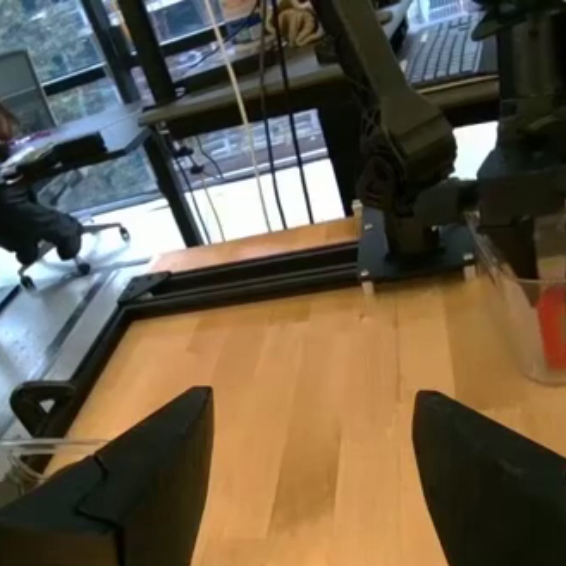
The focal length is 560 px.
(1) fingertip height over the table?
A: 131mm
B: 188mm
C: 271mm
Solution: C: 271mm
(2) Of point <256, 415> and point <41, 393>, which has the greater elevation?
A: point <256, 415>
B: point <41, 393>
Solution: B: point <41, 393>
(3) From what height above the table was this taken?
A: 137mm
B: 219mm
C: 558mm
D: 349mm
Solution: D: 349mm
